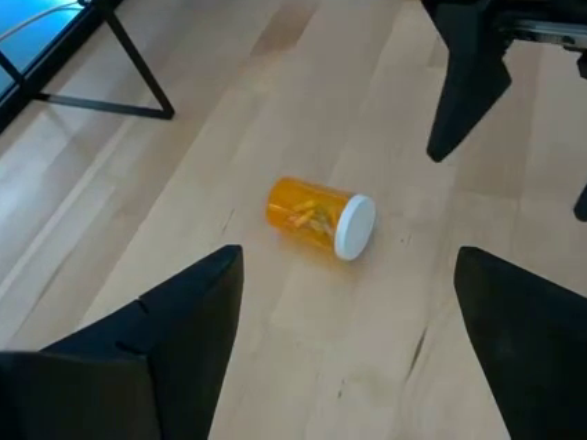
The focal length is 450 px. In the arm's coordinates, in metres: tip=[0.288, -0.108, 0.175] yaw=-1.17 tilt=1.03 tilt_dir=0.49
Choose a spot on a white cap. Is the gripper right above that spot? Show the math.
White cap: at (361, 211)
Going straight down, the gripper lands at: (374, 428)
Gap right in the picture ≈ 0.003 m
Gap up in the picture ≈ 0.124 m
Picture right, in the arm's axes = (cos(yaw), sin(yaw)) = (cos(-1.17), sin(-1.17)) = (0.390, -0.921)
Picture up, in the arm's axes = (-sin(yaw), cos(yaw)) = (0.921, 0.390)
Move = gap right × picture right + gap up × picture up = 0.003 × (0.390, -0.921) + 0.124 × (0.921, 0.390) = (0.115, 0.046) m
Goal = tip + move = (0.288, -0.108) + (0.115, 0.046) = (0.403, -0.062) m
Length of the move = √(0.115² + 0.046²) = 0.124 m
Lined up (within 0.02 m)? 0.124 ≥ 0.02, so no
